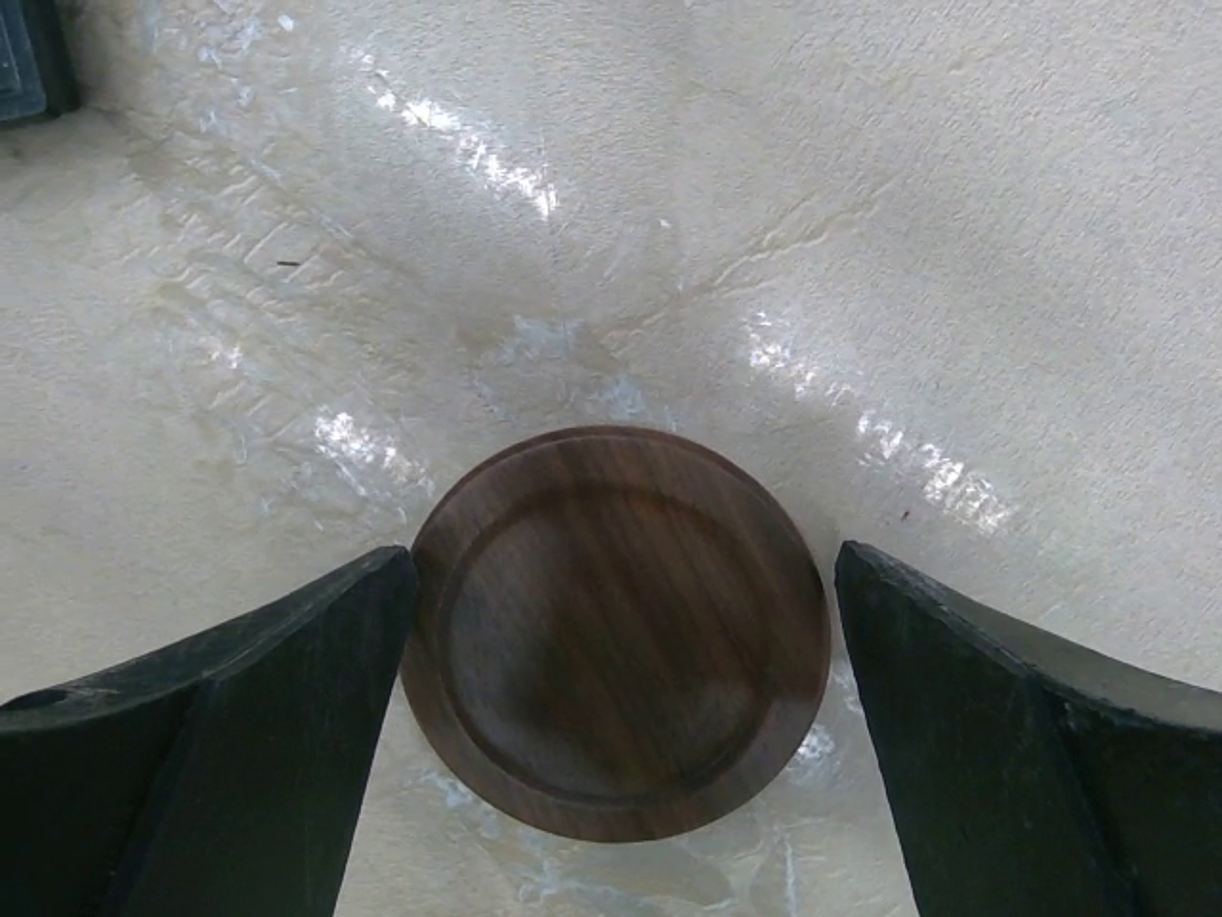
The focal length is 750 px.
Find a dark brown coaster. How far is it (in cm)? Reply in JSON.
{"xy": [617, 658], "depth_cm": 15.1}
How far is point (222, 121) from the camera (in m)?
0.148
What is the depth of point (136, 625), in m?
0.166
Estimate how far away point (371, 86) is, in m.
0.145
